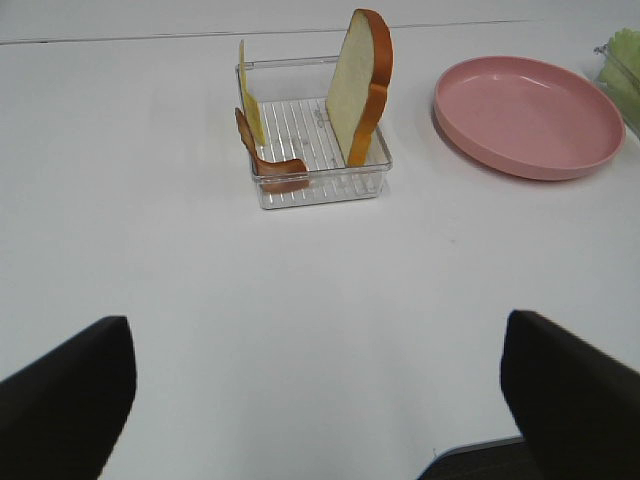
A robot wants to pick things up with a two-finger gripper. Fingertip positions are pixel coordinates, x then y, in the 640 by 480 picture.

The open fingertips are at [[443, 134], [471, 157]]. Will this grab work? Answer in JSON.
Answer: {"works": false, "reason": "too_narrow"}

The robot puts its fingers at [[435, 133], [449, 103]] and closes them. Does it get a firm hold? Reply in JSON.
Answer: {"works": false, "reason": "slips"}

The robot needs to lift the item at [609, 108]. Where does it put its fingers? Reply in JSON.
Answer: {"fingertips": [[567, 148], [605, 185]]}

